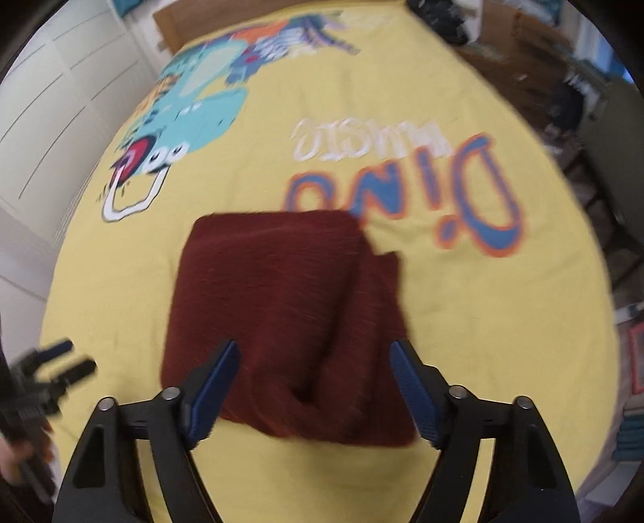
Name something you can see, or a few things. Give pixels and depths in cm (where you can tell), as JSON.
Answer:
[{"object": "yellow dinosaur-print sheet", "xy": [503, 322], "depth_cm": 22.9}, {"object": "dark maroon knitted garment", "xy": [282, 314]}]

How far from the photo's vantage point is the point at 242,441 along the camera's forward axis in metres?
0.23

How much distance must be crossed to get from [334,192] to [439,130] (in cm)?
25.5

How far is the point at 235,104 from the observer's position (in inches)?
19.78

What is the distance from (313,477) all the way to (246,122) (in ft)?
2.04

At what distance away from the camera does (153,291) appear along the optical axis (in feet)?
1.06

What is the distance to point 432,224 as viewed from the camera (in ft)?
0.94

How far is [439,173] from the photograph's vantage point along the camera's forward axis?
319 millimetres

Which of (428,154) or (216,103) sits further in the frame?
(216,103)

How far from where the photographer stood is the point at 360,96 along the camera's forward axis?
43.2cm

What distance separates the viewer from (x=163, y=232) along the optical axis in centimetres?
36.6

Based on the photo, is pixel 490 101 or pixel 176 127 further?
pixel 176 127

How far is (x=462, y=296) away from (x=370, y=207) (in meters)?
0.16

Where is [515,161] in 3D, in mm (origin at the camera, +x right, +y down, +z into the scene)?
(366, -210, 312)

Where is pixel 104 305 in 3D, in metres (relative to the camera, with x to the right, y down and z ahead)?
(-0.403, 0.059, 0.340)

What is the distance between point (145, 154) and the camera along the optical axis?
506 mm

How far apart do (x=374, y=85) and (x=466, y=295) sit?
0.51 metres

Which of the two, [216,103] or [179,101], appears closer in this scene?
[216,103]
